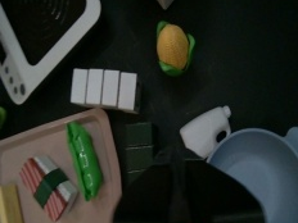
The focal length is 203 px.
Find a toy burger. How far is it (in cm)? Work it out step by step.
Position in the image: (174, 45)
Edges: (157, 48), (193, 48)
Size in pixels = 193 − 157 = 36 px
Real size ≈ 4.3 cm
Distance = focal length × real size / size in pixels = 203 × 4.3 / 36 = 24.2 cm
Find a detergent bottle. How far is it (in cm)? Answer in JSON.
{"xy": [203, 130], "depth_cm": 26.0}
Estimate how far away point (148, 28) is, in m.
0.30
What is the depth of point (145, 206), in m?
0.08
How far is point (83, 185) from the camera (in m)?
0.27
